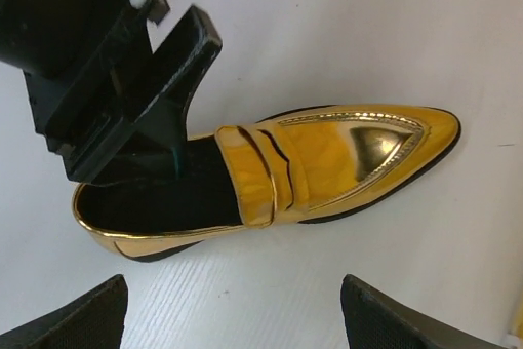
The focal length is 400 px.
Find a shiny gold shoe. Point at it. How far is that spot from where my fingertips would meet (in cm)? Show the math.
Where the fingertips would meet: at (231, 285), depth ~ 14.9 cm
Shiny gold shoe: at (313, 165), depth ~ 28.5 cm
Forward = object depth - fingertip depth = 28.5 - 14.9 = 13.6 cm
Right of the fingertips ~ 5.6 cm
Down from the fingertips ~ -6.5 cm
Distance = sqrt(forward**2 + right**2 + down**2) = sqrt(13.6**2 + 5.6**2 + (-6.5)**2) = 16.1 cm
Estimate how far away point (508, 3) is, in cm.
33.4
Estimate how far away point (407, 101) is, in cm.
33.8
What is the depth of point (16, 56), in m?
0.159
